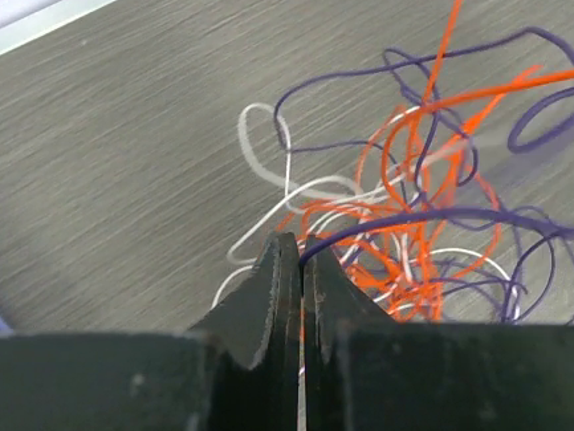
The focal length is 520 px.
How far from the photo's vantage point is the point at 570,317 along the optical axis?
0.324 meters

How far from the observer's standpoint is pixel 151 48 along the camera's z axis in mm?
371

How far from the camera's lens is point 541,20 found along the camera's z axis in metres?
0.383

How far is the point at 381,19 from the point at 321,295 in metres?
0.332

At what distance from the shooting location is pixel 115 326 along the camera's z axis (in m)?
0.321

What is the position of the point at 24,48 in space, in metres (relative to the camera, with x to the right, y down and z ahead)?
(-0.186, -0.119, 0.370)

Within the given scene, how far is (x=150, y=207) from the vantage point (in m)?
0.341

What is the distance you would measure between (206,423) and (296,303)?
0.205 feet

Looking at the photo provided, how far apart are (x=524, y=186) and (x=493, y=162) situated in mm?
26

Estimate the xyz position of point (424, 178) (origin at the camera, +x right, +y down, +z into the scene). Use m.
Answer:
(0.093, -0.025, 0.348)

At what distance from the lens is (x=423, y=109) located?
361 mm

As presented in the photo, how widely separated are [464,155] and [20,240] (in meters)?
0.296

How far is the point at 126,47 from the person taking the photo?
371mm

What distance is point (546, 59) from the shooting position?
374mm

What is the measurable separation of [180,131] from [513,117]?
0.234 m

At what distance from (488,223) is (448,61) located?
12.4 cm

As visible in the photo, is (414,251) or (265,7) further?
(265,7)

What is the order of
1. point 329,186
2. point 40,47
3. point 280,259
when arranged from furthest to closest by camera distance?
point 40,47, point 329,186, point 280,259

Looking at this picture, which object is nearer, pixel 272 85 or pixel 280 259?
pixel 280 259

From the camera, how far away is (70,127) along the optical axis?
1.163ft

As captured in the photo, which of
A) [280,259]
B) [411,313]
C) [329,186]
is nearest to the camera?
[280,259]

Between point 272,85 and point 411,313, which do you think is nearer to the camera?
point 411,313

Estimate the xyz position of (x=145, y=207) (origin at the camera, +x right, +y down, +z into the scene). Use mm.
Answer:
(-91, -5, 341)
